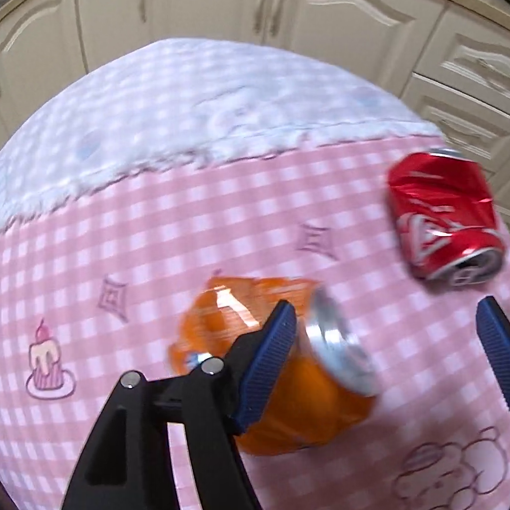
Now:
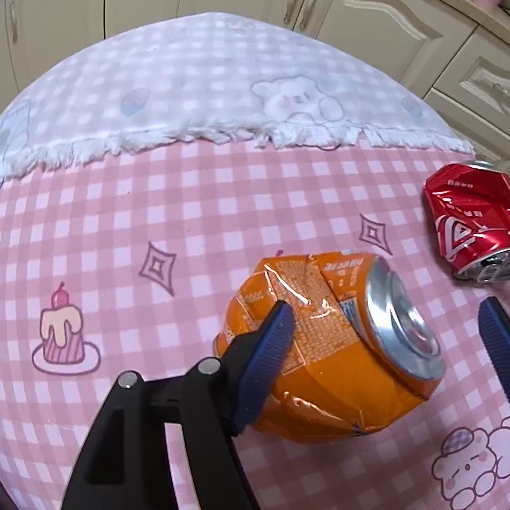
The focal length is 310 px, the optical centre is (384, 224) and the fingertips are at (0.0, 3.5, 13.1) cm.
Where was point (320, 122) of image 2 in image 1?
[260, 131]
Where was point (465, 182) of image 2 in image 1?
[428, 172]
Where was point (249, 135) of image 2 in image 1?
[189, 158]
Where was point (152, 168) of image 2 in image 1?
[104, 206]
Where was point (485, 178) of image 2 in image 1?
[450, 167]
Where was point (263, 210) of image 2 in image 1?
[202, 231]
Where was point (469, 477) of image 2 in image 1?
[441, 494]
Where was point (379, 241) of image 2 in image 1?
[322, 247]
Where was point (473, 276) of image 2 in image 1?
[444, 278]
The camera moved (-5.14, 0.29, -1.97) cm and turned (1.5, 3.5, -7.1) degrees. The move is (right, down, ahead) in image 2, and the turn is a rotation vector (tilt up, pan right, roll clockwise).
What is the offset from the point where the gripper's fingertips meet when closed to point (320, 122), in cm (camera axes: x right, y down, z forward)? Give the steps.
Match in image 1: (260, 131)
Lens distortion: too large to triangulate
Depth: about 24.7 cm
Right of the camera: about -5.3 cm
Down from the camera: about -8.6 cm
Offset = (right, down, depth) - fingertips = (-5.3, -8.6, 24.7) - (0.0, 3.5, 13.1) = (-5.3, -12.1, 11.6) cm
Between the fingers? no
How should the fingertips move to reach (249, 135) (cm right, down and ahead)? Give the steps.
Match in image 1: (189, 158)
Lens distortion: too large to triangulate
Depth: about 20.6 cm
Right of the camera: about -9.9 cm
Down from the camera: about -6.5 cm
Offset = (right, down, depth) - fingertips = (-9.9, -6.5, 20.6) - (0.0, 3.5, 13.1) = (-9.9, -10.0, 7.5) cm
Between the fingers? no
